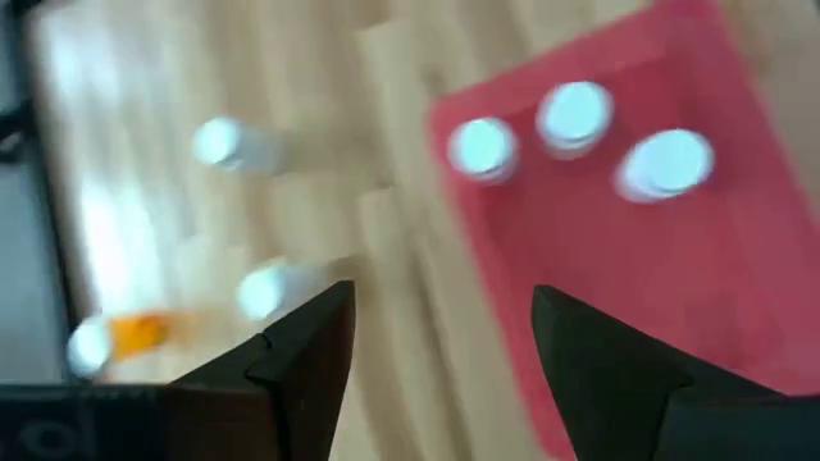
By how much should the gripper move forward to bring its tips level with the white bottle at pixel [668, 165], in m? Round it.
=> Roughly 0.14 m
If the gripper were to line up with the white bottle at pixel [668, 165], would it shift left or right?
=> Right
